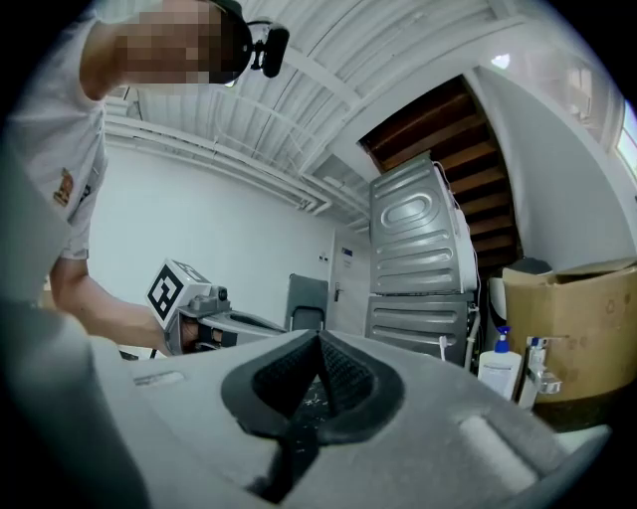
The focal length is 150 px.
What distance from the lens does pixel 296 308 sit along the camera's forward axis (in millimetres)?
1869

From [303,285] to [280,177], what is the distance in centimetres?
153.5

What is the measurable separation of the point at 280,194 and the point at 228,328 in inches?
93.58

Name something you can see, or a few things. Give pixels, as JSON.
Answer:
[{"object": "pump bottle", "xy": [498, 367]}]

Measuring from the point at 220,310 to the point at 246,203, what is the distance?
2.16m

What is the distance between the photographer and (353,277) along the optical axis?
297.0 cm

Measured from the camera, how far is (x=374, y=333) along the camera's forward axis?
29.12 inches

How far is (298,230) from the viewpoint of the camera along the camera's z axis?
2.41 metres

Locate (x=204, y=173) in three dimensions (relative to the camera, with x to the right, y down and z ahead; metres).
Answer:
(-1.622, -1.124, 1.663)

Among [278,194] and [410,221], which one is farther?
[278,194]

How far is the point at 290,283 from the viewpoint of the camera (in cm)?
191.5

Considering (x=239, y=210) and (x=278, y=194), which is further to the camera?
(x=278, y=194)

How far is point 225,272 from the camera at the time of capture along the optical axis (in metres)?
1.63

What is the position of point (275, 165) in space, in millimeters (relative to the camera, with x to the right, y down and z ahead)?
(-680, -1339, 2055)

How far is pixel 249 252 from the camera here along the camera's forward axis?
186.4cm

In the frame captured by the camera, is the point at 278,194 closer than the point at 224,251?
No

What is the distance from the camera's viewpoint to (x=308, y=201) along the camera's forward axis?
94.01 inches

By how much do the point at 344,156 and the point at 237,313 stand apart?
187.9 centimetres
